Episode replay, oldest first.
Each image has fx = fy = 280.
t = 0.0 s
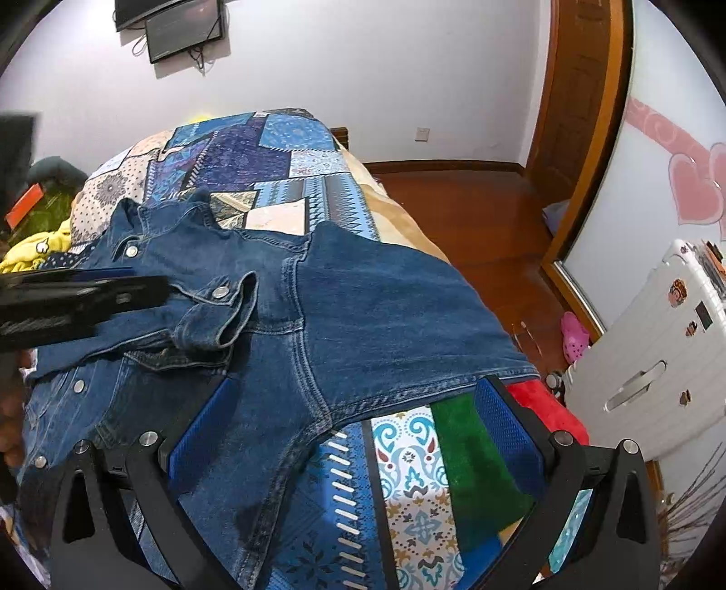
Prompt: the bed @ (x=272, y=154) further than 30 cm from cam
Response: yep

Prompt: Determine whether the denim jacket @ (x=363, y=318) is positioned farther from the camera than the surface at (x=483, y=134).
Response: nope

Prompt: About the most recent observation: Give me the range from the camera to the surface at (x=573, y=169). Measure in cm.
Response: 111.8

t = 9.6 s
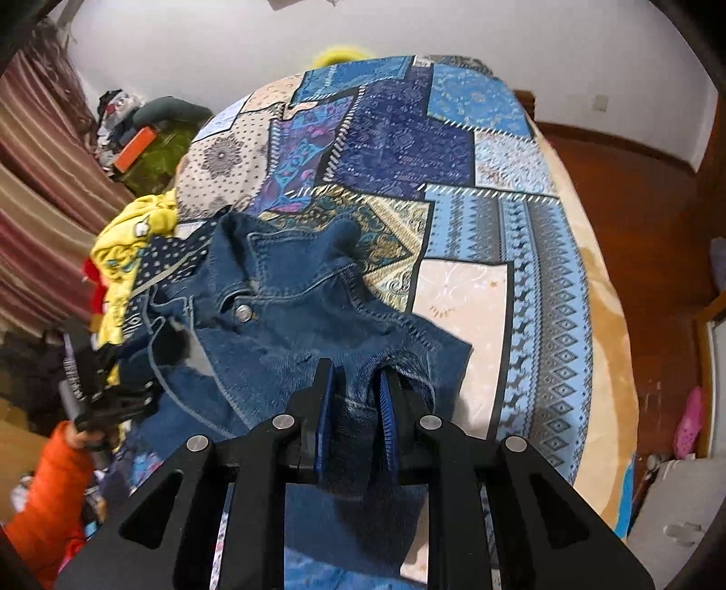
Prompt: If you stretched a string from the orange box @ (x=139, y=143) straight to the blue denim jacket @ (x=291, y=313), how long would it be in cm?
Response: 150.0

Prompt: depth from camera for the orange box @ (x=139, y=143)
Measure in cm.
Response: 93.9

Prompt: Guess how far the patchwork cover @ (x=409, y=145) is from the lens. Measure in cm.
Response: 35.4

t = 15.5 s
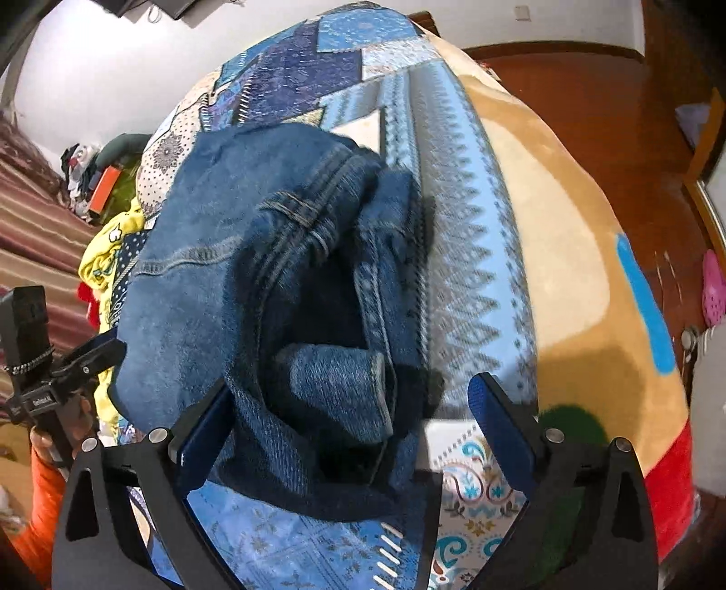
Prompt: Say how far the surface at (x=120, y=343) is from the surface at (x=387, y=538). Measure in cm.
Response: 21.6

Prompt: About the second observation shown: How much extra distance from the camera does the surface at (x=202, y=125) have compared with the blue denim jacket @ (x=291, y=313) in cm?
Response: 106.0

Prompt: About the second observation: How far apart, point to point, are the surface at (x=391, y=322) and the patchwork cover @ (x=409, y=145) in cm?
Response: 27.6

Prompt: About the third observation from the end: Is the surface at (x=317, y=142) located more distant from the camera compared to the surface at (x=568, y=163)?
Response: nope

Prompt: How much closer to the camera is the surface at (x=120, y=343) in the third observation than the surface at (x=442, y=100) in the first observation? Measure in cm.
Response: 108.4

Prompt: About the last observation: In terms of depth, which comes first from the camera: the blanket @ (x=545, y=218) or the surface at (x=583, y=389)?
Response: surface at (x=583, y=389)

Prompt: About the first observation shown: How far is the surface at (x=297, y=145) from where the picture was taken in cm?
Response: 58.3

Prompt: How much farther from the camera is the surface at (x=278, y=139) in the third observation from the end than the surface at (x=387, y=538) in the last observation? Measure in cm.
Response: 46.9

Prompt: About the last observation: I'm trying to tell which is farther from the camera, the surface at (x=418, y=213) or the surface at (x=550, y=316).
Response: surface at (x=418, y=213)

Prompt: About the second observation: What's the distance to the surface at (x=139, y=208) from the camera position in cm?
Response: 50.1

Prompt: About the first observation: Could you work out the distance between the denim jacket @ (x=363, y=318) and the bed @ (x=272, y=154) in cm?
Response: 49.9

